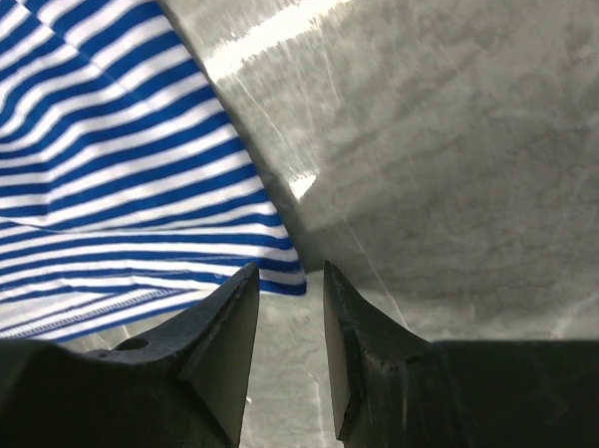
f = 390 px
Of the point at (276,377) and the point at (228,375), the one nearer the lens is the point at (228,375).
Of the point at (307,305) and the point at (463,261), the one nearer the lens is the point at (463,261).
Of the point at (482,125) and the point at (363,343), the one nearer the lens is the point at (363,343).
The camera sees the point at (537,303) at a depth of 12.2 cm.
A straight line from the point at (276,377) to the point at (463,261) would be 12.0 cm long.
